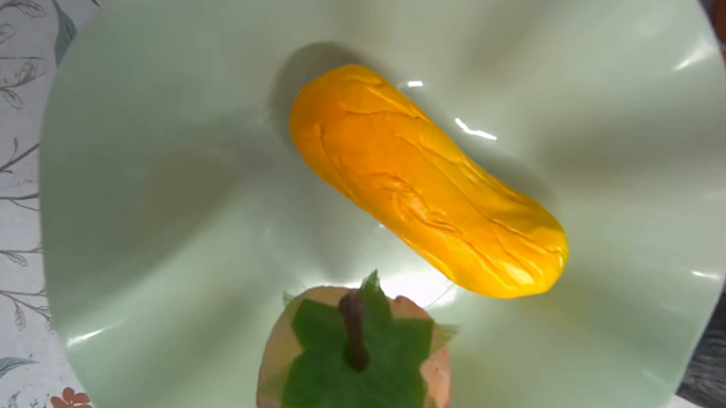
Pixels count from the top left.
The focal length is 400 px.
When rendering a z-buffer whose values increase with distance from the camera, which has the larger value, the elongated yellow fruit at 428,184 or the strawberry-like fruit at 354,379?
Answer: the elongated yellow fruit
If a fog effect that thickens with distance were added to this image, which of the strawberry-like fruit at 354,379 or the elongated yellow fruit at 428,184 would stay more clearly visible?
Answer: the strawberry-like fruit
